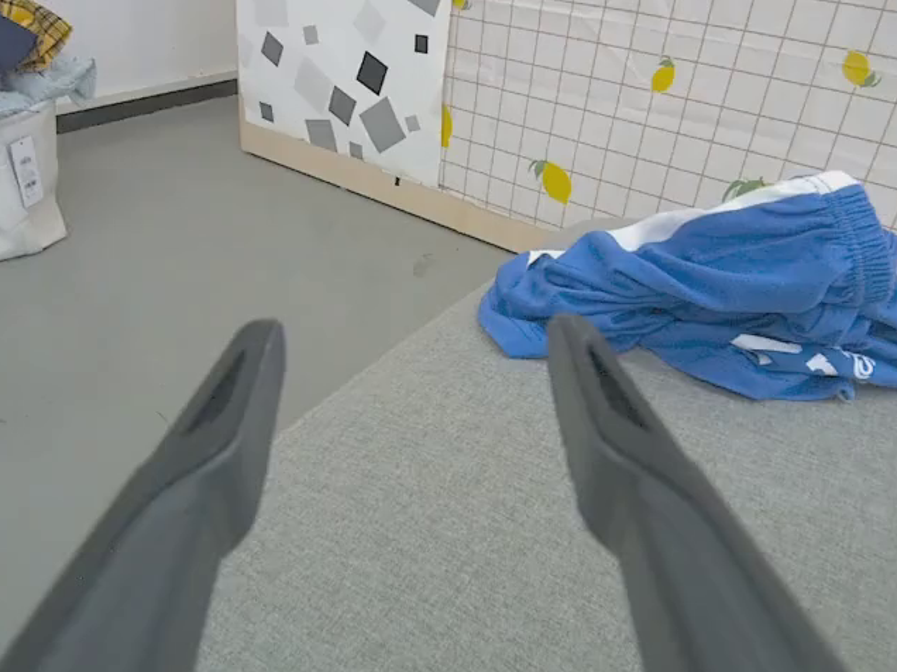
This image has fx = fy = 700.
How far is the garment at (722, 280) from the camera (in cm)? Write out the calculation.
Real span ≈ 9.4 cm
Edge pixels: (715, 208), (733, 393)
Apparent span = √((733 − 715)² + (393 − 208)²) = 186 px
Distance from the camera = focal length × real span ÷ apparent span = 700 × 9.4 ÷ 186 = 35.4 cm
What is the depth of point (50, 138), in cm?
124.7
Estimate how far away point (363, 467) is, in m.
0.315
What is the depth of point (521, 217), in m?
1.244
